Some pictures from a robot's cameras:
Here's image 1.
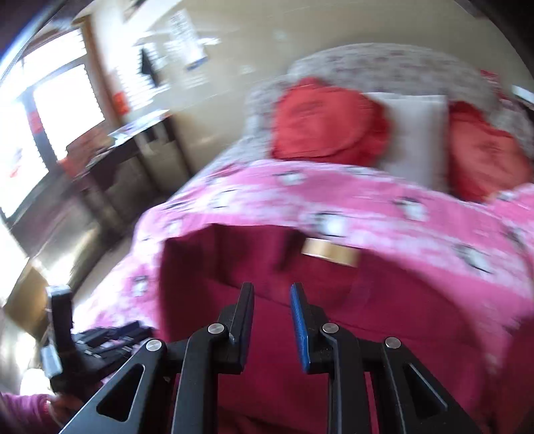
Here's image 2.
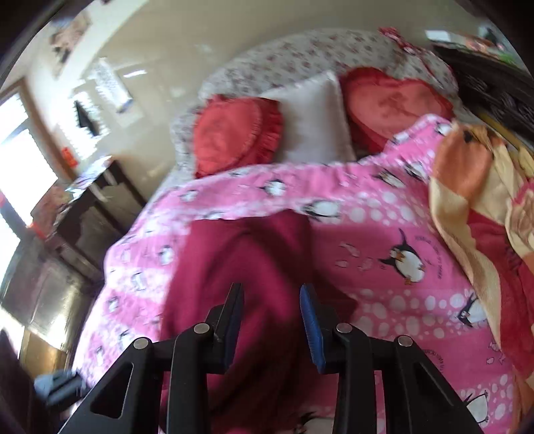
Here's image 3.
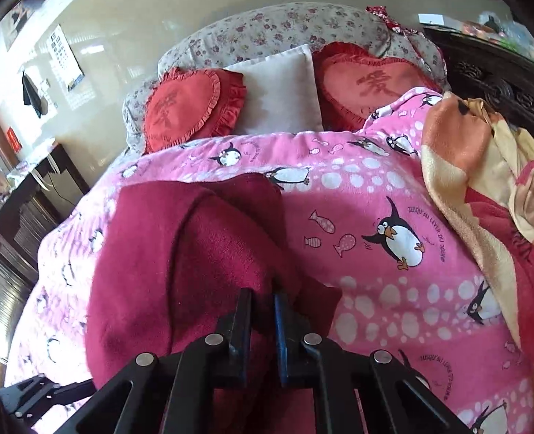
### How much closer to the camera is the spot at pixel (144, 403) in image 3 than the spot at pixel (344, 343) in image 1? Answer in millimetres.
24 mm

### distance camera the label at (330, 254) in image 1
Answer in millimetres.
~208 mm

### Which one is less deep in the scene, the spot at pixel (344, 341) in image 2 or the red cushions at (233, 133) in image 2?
the spot at pixel (344, 341) in image 2

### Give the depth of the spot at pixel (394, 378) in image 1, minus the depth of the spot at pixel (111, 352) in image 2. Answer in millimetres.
-256 mm

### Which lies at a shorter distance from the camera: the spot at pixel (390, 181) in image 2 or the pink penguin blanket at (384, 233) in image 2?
the pink penguin blanket at (384, 233) in image 2

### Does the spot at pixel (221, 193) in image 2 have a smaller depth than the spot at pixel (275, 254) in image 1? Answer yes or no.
no

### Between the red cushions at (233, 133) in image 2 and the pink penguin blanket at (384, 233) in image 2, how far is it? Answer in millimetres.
~573 mm

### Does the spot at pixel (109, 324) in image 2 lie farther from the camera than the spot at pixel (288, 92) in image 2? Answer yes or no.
no

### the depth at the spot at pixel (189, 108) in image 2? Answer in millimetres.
~811 mm

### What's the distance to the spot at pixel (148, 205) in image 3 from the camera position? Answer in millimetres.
~159 mm

